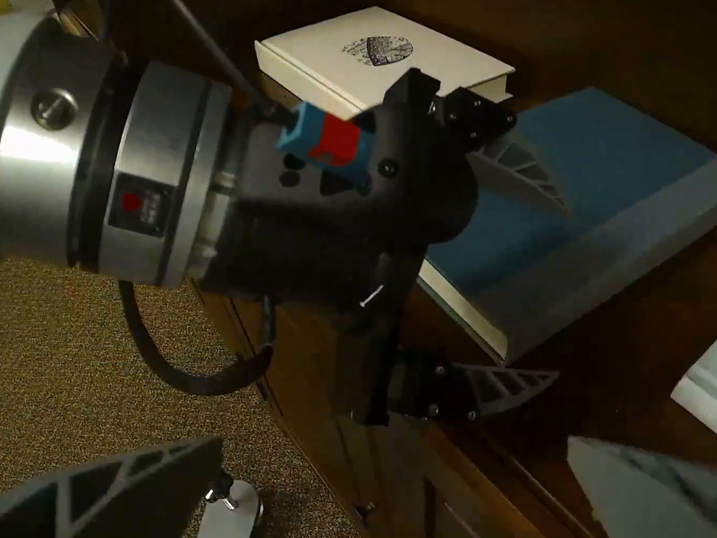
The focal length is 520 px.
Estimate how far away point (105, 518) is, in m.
0.07
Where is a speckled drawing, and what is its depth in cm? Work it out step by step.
Location: (377, 48)
Edge pixels: (343, 51), (412, 51)
Apparent size = 412 - 343 = 69 px
Real size ≈ 7.0 cm
Depth = focal length · real size / apparent size = 520 · 7.0 / 69 = 52.8 cm
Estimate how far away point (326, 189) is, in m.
0.14
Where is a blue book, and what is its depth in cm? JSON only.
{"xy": [608, 191], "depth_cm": 33.5}
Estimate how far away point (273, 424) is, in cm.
113.0
